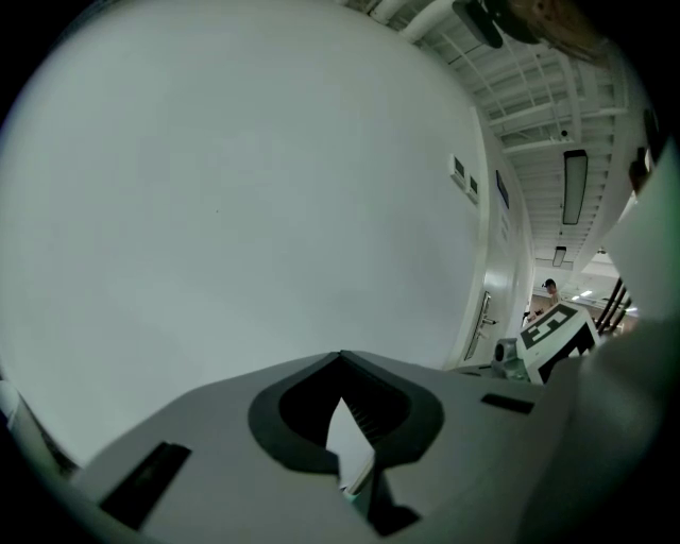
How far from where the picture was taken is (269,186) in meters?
0.20

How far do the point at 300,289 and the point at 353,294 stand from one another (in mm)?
93

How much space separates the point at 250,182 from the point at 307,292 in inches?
7.04

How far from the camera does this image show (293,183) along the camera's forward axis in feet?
0.69

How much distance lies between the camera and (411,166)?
1.007 ft

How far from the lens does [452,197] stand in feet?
1.28

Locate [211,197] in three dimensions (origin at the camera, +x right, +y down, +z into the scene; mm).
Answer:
(-169, -99, 166)

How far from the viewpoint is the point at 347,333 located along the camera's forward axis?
0.912 ft

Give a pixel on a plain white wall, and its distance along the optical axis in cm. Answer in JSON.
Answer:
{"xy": [267, 192], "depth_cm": 19.7}

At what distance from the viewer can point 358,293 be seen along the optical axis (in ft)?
0.92

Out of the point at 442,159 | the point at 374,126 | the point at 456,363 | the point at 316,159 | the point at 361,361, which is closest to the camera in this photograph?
the point at 361,361

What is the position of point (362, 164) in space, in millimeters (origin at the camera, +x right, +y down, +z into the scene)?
(39, -194, 255)

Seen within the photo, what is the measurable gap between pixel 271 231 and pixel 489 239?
29.07 inches

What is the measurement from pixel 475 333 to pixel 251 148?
96.0 centimetres

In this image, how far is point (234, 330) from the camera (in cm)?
19.6

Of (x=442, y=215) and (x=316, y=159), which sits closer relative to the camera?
(x=316, y=159)

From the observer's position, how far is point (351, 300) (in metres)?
0.27

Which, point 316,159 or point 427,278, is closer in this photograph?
point 316,159
